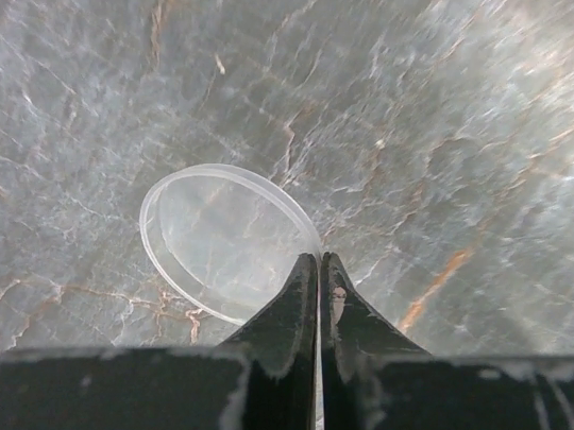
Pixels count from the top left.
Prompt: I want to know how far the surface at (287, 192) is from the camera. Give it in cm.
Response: That's 20 centimetres.

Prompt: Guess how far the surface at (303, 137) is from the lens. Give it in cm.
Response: Estimated at 19 centimetres.

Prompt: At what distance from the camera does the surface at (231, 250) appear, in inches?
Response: It's about 8 inches away.

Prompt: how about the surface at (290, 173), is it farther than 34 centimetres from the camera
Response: no

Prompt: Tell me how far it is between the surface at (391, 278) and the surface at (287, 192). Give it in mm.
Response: About 63 millimetres apart.

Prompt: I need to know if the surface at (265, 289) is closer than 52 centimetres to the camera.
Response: yes

